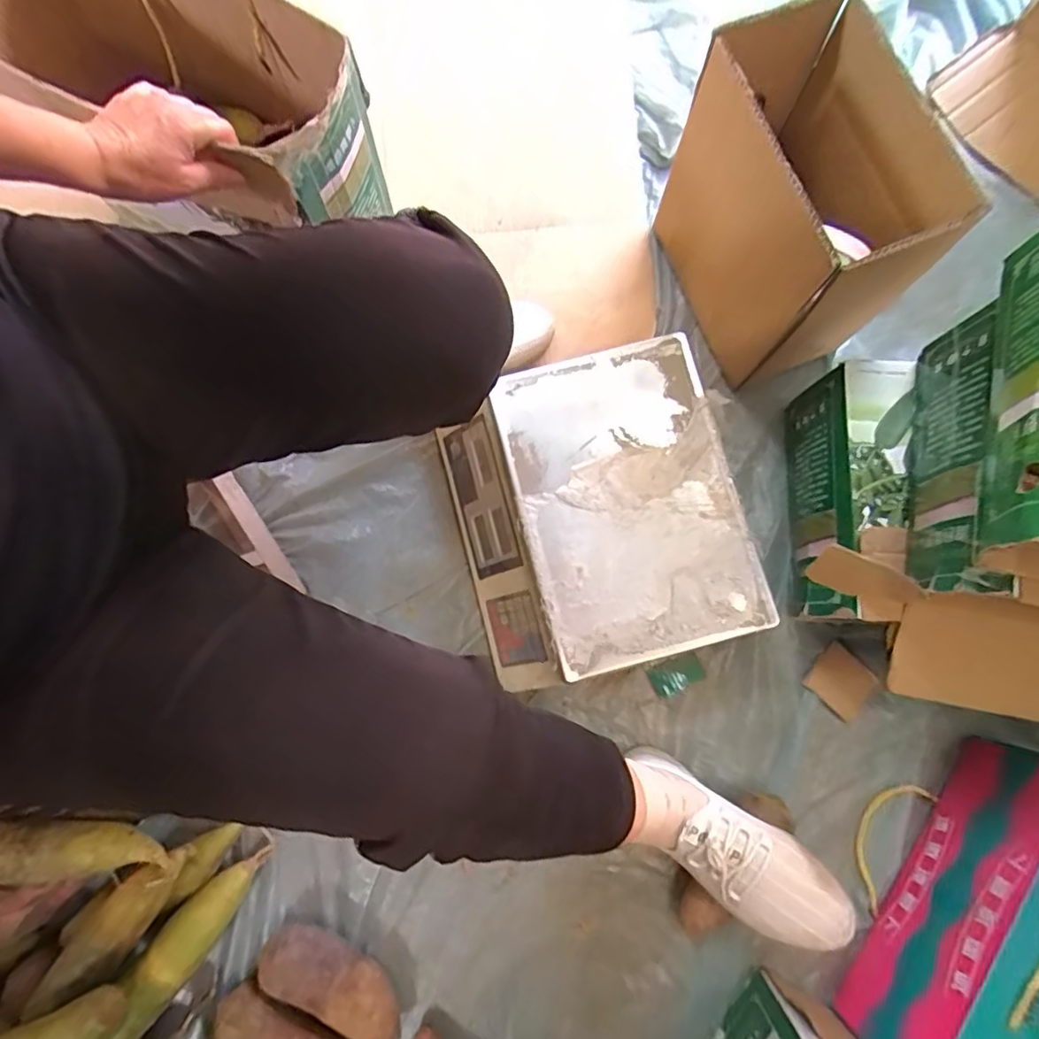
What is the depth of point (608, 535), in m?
0.595
